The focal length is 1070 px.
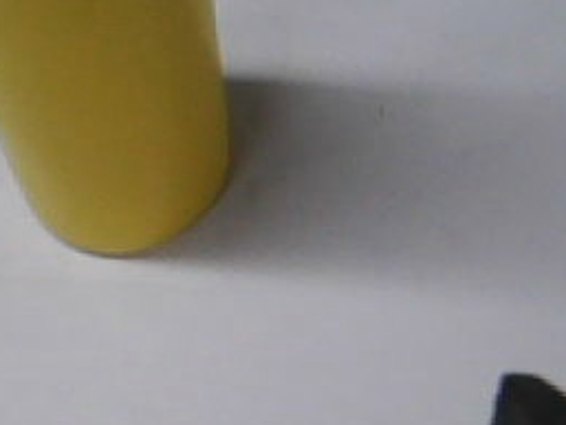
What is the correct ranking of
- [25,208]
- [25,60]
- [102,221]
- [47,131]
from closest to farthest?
[25,60], [47,131], [102,221], [25,208]

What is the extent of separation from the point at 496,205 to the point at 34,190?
0.13 m

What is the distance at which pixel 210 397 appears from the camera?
27.9 cm

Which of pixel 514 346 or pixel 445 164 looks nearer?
pixel 514 346

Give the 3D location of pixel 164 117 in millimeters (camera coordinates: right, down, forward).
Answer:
(-29, -23, 259)

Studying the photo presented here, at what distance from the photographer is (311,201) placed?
1.001 ft

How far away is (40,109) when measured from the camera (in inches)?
9.18

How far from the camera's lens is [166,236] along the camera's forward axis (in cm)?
29.9

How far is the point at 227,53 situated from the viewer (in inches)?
13.06

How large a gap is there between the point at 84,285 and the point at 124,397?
0.113 feet

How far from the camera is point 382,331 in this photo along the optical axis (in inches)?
11.29

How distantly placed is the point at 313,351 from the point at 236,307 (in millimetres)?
24

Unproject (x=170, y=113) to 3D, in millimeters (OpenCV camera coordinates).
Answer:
(-27, -24, 260)

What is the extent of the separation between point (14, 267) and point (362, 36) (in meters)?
0.13

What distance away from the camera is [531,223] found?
300 millimetres

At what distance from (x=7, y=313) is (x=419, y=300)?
0.11m

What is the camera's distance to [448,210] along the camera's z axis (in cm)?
30.3

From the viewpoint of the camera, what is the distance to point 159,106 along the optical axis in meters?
0.26

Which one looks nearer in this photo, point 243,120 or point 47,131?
point 47,131

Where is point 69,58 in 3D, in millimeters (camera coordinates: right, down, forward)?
(-45, -32, 221)

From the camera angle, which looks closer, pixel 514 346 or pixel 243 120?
pixel 514 346

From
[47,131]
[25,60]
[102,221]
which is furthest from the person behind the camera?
[102,221]

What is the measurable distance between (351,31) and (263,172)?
5.6 cm
